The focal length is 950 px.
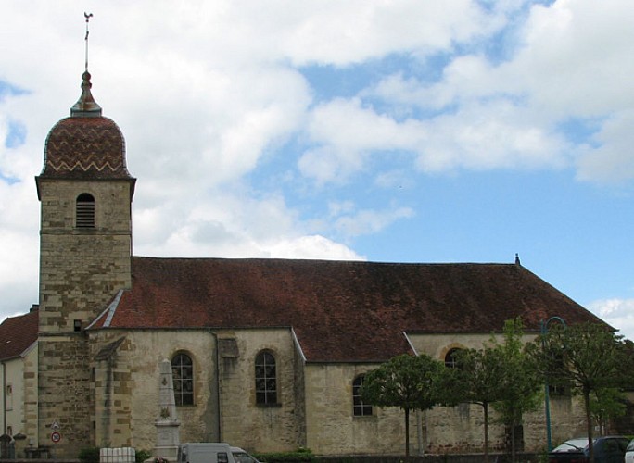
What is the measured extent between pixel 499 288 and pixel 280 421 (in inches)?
493

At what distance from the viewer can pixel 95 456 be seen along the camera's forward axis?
3384cm

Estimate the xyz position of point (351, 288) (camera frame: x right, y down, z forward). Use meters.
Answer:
(1.55, 2.54, 42.28)

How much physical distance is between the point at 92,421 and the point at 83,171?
1030 cm

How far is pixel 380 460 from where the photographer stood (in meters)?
33.1

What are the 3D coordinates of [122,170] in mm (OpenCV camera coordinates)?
(-8187, -2560, 40062)

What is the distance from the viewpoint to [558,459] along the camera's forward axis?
2986 cm

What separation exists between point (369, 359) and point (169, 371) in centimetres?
979

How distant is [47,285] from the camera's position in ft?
127

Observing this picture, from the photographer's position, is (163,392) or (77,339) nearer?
(163,392)

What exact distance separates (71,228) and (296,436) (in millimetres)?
12556

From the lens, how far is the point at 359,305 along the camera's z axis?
41.3 meters

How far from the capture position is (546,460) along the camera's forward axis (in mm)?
31828

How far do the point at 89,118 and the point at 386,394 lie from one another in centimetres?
1763

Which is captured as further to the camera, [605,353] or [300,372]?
[300,372]

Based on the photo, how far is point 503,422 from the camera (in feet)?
123

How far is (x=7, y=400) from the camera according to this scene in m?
44.6

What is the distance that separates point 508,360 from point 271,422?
35.1ft

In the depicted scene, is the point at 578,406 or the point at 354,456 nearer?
the point at 354,456

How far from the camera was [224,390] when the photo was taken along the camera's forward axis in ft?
124

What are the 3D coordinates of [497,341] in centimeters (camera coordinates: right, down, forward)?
(781, 476, 4116)
